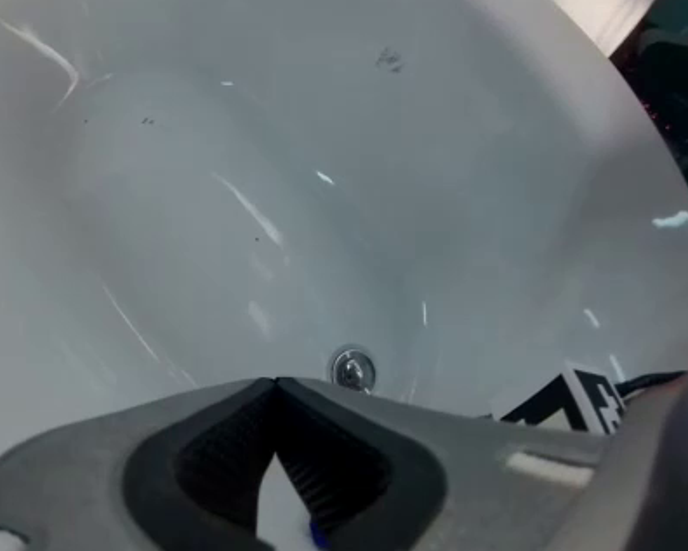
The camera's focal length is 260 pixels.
Query: how far away is pixel (80, 205) from the camera in this shot
Answer in millimetres. Tell me briefly.
Result: Looks like 259 mm.
Query: what depth is pixel (138, 233) at
Answer in millimetres. Tell me briefly.
Result: Looks like 293 mm.
Query: What's the z-distance of pixel (334, 218) from the camera (millimetres)? Answer in a sentence.
Result: The camera is 421 mm from pixel (334, 218).
Query: What's the depth to pixel (251, 247) (millimetres)? Answer in a sentence.
Result: The camera is 358 mm from pixel (251, 247).
Query: I need to know: is pixel (360, 138) over 200 mm from the camera? Reply YES or NO.
Result: YES
